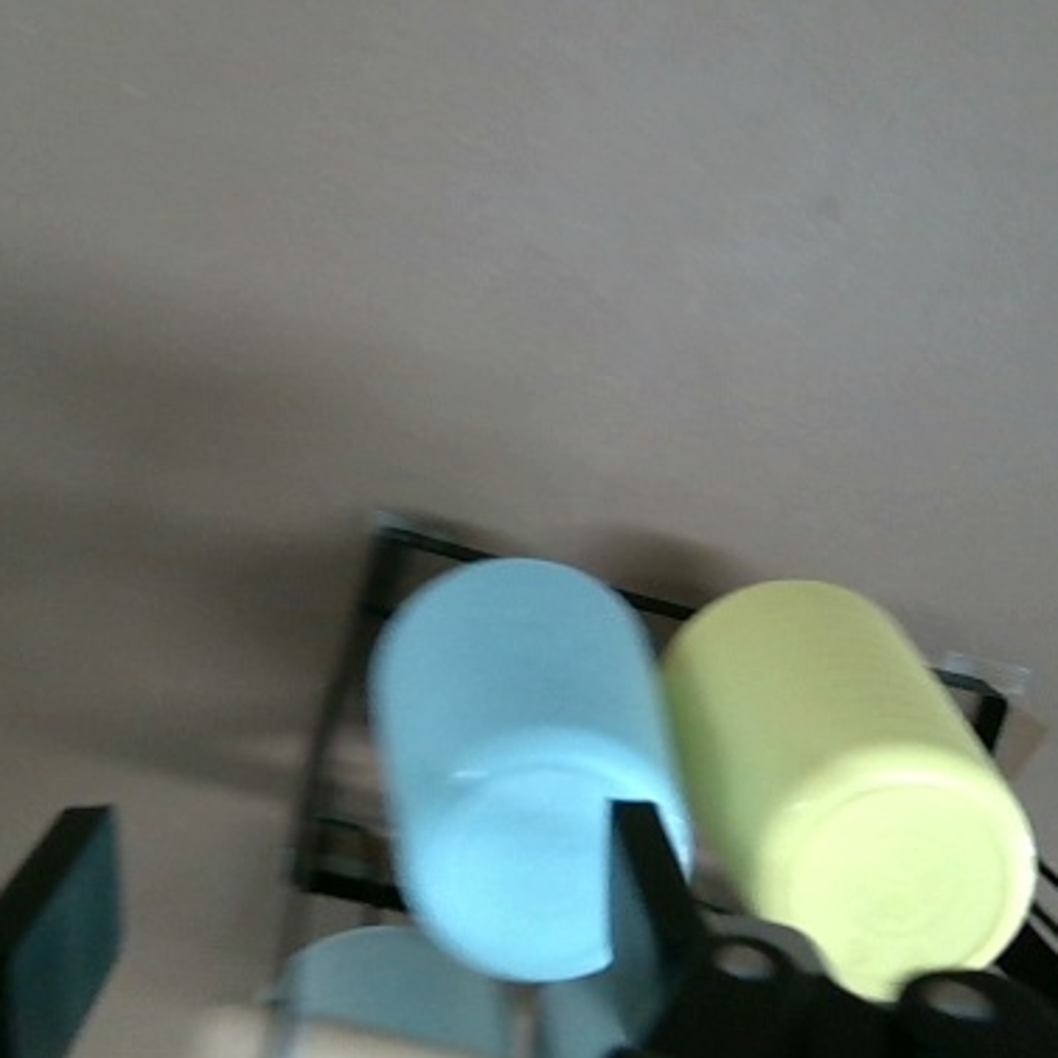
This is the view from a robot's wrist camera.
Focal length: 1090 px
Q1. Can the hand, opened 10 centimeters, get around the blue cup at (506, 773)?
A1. yep

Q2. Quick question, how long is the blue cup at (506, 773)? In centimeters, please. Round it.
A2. 10 centimeters

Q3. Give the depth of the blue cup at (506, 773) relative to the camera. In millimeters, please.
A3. 218 millimeters

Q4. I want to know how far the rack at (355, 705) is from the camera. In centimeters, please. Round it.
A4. 38 centimeters

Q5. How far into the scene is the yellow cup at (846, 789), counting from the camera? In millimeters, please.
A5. 220 millimeters

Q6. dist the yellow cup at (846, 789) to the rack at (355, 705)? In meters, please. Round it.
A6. 0.19 meters

